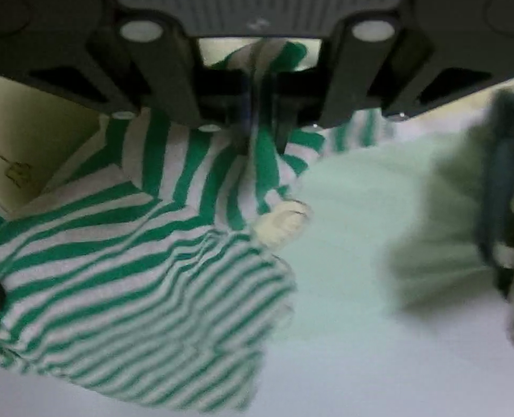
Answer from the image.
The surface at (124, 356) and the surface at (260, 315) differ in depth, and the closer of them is the surface at (124, 356).
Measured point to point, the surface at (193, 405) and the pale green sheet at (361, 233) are 220 millimeters apart.
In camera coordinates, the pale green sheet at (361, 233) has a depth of 319 millimeters.
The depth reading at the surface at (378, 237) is 328 millimeters.
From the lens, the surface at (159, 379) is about 307 millimeters away.
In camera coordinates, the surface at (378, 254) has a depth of 344 millimeters.
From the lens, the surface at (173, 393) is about 317 millimeters away.
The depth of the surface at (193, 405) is 330 millimeters.
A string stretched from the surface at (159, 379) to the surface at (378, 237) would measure 226 millimeters.
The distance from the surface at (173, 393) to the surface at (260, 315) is 108 millimeters.
